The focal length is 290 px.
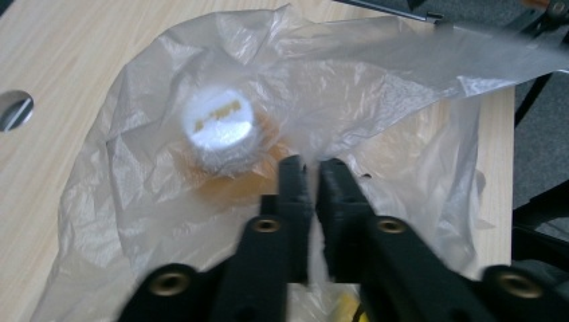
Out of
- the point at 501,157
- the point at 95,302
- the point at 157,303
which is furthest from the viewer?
the point at 501,157

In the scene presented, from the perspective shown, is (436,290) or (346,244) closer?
(436,290)

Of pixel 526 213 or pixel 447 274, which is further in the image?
pixel 526 213

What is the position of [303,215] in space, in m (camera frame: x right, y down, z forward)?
(0.006, 0.015, 0.080)

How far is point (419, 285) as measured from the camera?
52 mm

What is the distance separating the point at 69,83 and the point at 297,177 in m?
0.338

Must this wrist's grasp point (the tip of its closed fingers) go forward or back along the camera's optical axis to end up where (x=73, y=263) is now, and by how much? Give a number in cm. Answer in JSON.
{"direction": "forward", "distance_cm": 13.7}

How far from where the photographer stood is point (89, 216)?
25.5 centimetres

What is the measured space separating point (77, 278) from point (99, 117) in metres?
0.154

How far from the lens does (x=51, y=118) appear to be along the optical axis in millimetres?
303

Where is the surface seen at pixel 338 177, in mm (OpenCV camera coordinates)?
(19, 6, 97)

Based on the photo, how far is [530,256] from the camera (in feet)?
1.397

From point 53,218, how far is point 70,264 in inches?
1.94

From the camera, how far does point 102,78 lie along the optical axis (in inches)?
12.63

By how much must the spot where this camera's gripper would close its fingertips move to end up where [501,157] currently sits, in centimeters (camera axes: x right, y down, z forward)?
(20.9, -0.9, 17.8)

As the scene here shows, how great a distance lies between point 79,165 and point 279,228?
0.924ft

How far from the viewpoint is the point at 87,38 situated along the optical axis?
34.0cm

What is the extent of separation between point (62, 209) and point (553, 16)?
0.401m

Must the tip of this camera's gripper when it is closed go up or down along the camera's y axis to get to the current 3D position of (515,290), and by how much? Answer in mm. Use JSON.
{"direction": "down", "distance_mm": 18}

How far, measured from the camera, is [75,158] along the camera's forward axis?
0.287 metres

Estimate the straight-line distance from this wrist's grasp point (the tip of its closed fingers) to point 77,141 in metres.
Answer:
0.287

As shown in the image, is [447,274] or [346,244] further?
[346,244]

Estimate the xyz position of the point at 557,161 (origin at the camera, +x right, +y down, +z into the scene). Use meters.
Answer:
(0.954, 0.005, 1.004)

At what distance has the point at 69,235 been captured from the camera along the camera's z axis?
250 millimetres

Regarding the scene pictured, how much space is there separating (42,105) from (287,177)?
34.0 centimetres

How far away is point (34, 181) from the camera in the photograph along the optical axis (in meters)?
0.278

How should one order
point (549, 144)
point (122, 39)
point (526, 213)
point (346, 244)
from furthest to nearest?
point (549, 144) > point (526, 213) > point (122, 39) > point (346, 244)
